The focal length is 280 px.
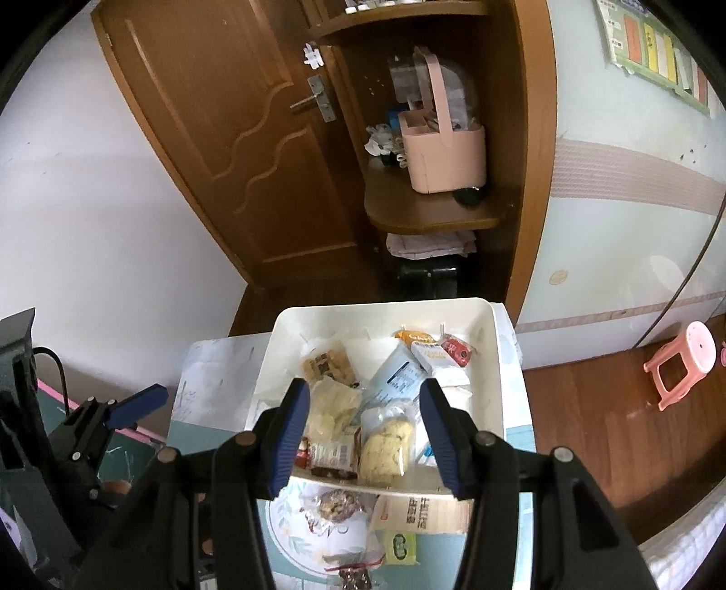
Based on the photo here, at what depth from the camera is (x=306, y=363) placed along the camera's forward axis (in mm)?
399

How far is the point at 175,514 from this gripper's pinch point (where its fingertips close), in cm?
10.0

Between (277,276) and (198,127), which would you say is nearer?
(198,127)

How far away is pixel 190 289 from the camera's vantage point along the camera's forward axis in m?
1.11

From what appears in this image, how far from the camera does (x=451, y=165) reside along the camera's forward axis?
1.619 feet

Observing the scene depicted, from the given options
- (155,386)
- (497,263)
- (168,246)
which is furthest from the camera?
(168,246)

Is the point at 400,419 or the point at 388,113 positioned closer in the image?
the point at 400,419

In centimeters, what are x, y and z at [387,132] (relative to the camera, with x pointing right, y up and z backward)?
(7.5, 58.0, -75.7)

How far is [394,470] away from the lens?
10.96 inches

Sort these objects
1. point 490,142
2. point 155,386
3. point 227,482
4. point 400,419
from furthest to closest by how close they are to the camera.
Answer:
point 490,142, point 400,419, point 155,386, point 227,482

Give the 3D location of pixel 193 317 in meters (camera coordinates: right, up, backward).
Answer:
(-0.800, -0.025, -1.133)

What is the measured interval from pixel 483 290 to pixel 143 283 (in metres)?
1.24

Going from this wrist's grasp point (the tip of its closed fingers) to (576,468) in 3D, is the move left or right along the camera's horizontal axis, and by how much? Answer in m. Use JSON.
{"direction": "right", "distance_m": 0.062}

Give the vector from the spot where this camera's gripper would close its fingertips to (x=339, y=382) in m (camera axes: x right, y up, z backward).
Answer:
(-0.033, -0.055, -0.225)

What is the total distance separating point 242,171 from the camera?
0.98 m

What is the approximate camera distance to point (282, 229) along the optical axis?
1248mm

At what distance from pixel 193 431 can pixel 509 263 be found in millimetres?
699

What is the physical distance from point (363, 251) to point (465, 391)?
3.555ft

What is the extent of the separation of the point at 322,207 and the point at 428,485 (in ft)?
3.67

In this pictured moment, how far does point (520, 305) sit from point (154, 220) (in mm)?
1354

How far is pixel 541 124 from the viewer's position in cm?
25.3

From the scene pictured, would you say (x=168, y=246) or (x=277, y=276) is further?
(x=277, y=276)

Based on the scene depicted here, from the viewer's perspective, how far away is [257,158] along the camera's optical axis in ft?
3.08

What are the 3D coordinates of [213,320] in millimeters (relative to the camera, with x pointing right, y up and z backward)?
(-763, -39, -1258)

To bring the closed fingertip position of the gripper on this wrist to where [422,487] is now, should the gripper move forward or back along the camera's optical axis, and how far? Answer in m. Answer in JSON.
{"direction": "forward", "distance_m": 0.152}

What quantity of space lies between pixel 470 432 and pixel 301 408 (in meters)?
0.06

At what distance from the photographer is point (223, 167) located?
95.6 centimetres
